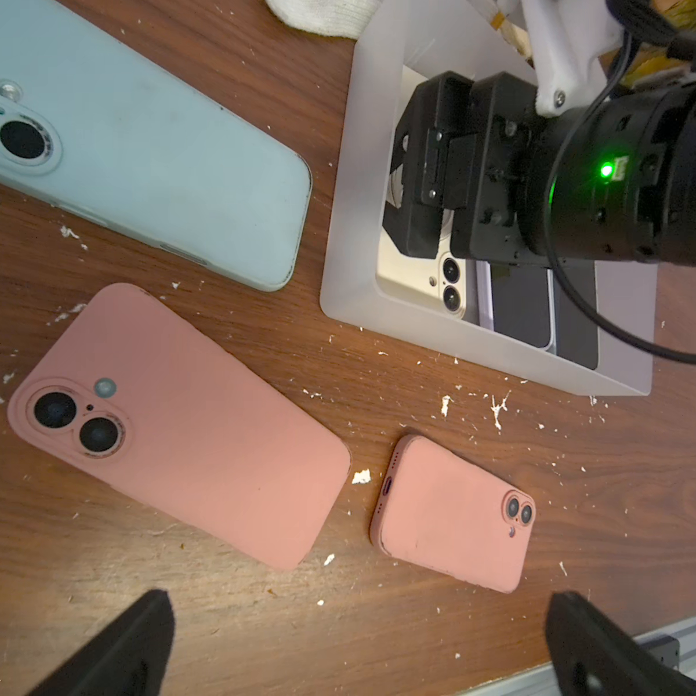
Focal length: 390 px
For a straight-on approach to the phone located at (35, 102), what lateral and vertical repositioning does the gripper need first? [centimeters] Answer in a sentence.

Jog 13.1 centimeters to the left and 10.7 centimeters up.

